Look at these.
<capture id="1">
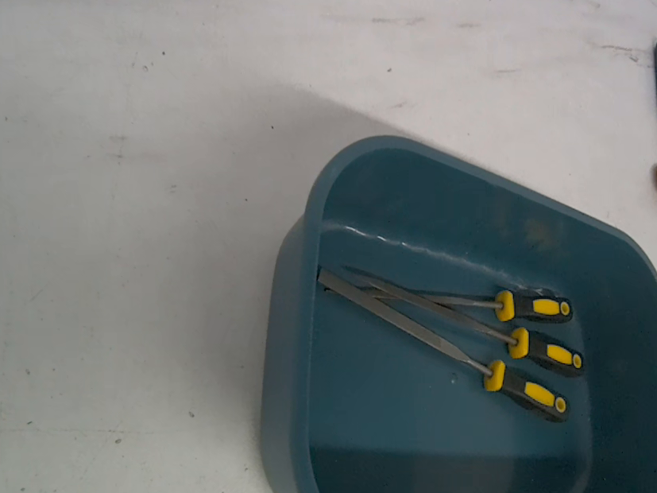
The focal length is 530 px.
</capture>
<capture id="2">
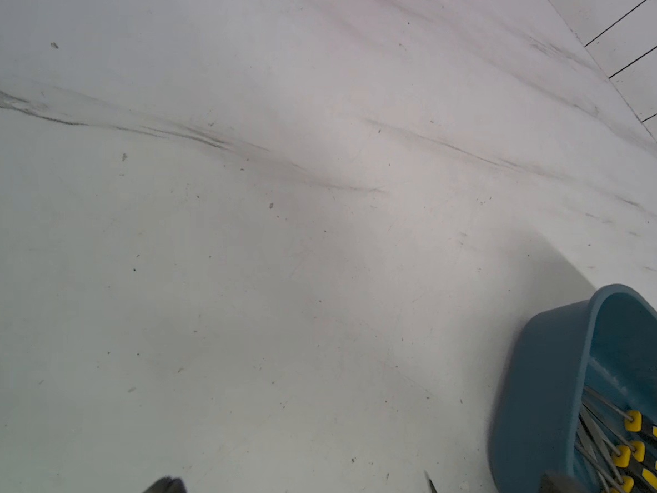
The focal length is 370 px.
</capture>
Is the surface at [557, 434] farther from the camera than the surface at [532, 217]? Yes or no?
No.

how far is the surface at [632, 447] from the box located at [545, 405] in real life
A straight line from the box located at [545, 405] to the surface at [632, 447] would be 16.4 cm long.

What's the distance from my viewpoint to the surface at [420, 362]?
The estimated depth of the surface at [420, 362] from the camera is 23.1 cm.

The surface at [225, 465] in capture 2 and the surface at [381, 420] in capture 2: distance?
The 3D distance between the surface at [225, 465] in capture 2 and the surface at [381, 420] in capture 2 comes to 8.8 cm.

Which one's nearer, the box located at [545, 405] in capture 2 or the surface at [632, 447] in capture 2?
For the box located at [545, 405] in capture 2 versus the surface at [632, 447] in capture 2, closer to the camera is the box located at [545, 405] in capture 2.

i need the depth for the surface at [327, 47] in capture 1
Seen from the camera, the surface at [327, 47] in capture 1 lies at a depth of 31.6 cm.

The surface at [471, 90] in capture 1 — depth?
The camera depth at the surface at [471, 90] in capture 1 is 37.5 cm.

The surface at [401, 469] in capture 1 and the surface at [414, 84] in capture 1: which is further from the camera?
Of the surface at [401, 469] in capture 1 and the surface at [414, 84] in capture 1, the one farther from the camera is the surface at [414, 84] in capture 1.

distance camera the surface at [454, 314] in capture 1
Relative to the camera, the surface at [454, 314] in capture 1 sits at a depth of 29.6 cm.

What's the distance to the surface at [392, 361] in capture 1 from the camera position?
The surface at [392, 361] in capture 1 is at a depth of 27.5 cm.

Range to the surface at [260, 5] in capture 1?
Along the camera's viewing axis, the surface at [260, 5] in capture 1 is 30.0 cm out.

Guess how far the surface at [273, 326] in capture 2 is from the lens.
The camera depth at the surface at [273, 326] in capture 2 is 19.7 cm.

